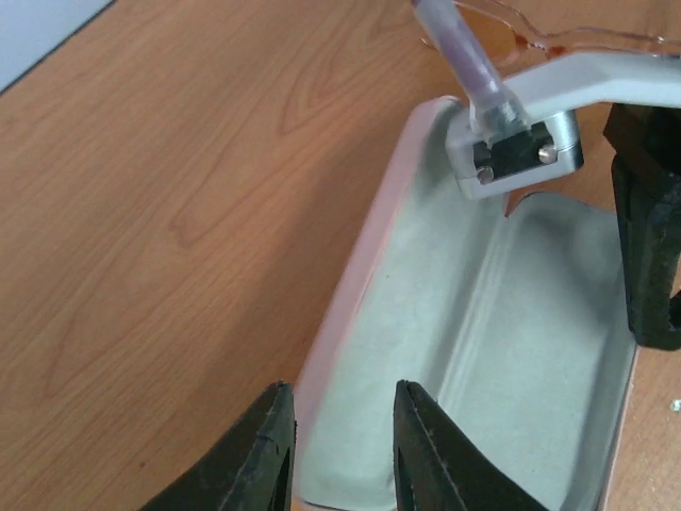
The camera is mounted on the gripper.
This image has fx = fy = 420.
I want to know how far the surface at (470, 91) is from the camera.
122 millimetres
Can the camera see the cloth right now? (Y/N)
N
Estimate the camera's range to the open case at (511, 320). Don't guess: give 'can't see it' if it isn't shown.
203 millimetres
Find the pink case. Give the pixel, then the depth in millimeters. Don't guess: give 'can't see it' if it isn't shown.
(479, 341), 201 millimetres
